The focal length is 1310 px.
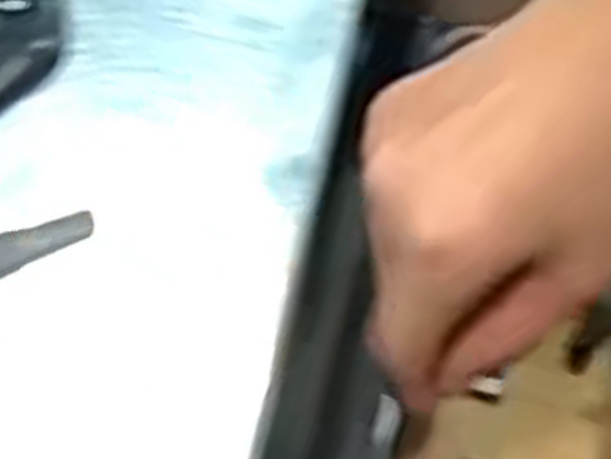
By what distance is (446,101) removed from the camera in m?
0.355

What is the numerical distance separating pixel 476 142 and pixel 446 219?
0.070ft

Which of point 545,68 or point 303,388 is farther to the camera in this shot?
point 303,388

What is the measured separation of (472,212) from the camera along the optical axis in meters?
0.344

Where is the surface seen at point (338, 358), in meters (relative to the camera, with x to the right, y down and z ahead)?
(0.012, 0.048, 0.499)

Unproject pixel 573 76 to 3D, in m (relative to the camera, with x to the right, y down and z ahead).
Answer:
(0.067, -0.039, 0.340)

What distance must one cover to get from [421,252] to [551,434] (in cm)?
19.1

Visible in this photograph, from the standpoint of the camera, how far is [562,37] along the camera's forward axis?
0.342 m

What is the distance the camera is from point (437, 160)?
1.144ft

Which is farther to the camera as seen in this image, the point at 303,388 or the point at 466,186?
the point at 303,388

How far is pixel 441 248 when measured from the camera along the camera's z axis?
34.4cm

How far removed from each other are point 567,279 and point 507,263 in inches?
1.01

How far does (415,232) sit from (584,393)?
0.200 m

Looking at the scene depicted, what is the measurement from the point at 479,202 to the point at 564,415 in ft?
0.641

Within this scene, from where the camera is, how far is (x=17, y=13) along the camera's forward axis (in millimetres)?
373

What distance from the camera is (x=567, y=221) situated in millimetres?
352

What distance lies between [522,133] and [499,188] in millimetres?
15

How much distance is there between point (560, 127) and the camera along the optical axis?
34.1 centimetres

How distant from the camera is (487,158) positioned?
34.5 centimetres

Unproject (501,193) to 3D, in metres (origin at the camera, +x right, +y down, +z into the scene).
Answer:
(0.049, -0.009, 0.344)
